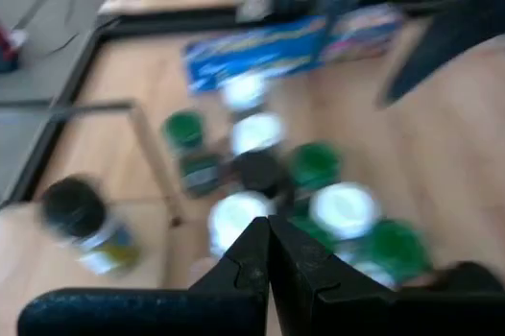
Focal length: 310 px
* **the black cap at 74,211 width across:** 1.8 in
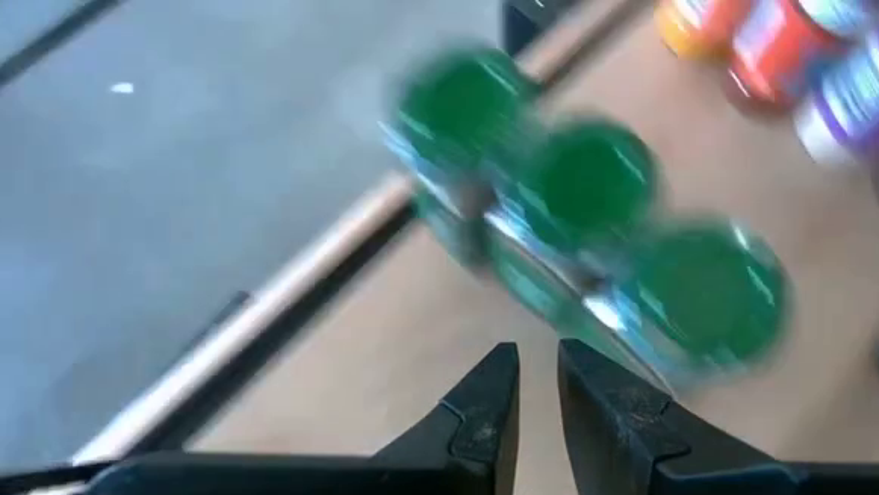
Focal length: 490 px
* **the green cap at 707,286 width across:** 1.6 in
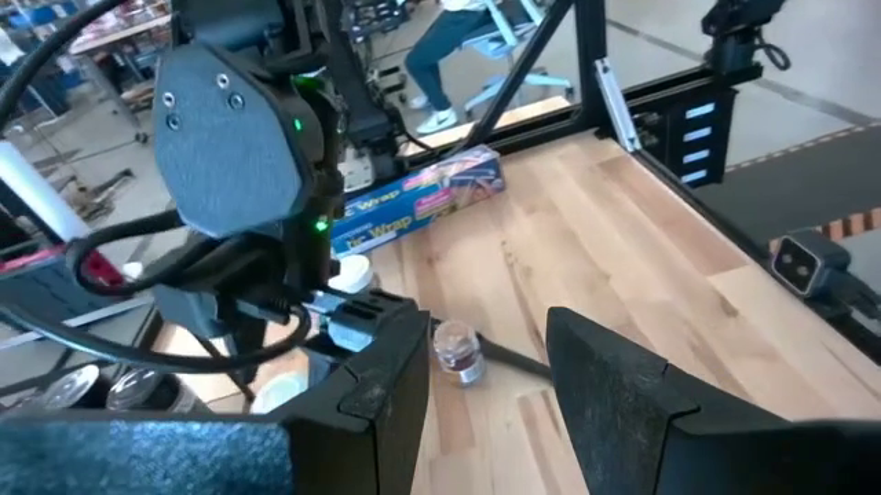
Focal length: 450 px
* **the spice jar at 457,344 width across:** 1.5 in
